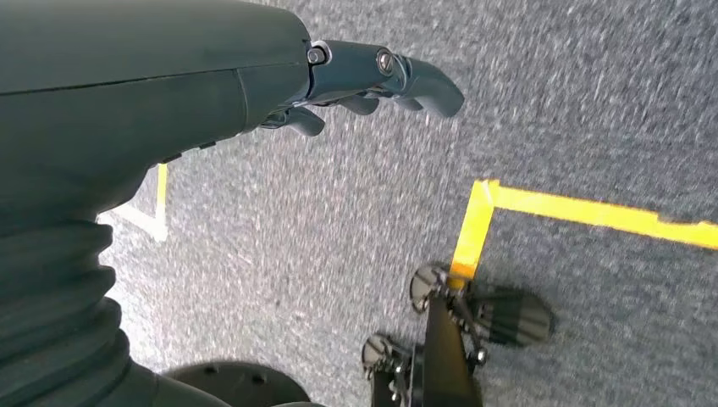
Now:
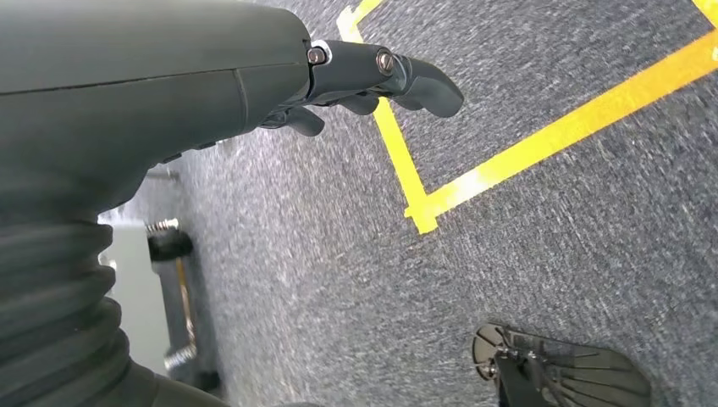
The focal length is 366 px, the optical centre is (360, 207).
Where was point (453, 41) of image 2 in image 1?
out of view
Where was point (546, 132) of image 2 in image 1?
hidden
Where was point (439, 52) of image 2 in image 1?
out of view
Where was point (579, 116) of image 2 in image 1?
hidden
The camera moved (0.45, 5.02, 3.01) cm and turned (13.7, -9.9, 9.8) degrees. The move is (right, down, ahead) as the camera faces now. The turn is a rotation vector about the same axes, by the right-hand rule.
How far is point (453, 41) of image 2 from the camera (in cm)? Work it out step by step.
Same point in image 1: out of view, so can't triangulate
Estimated depth ≈ 81.6 cm
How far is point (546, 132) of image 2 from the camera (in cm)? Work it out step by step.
Same point in image 1: hidden, so can't triangulate
Estimated depth ≈ 70.8 cm
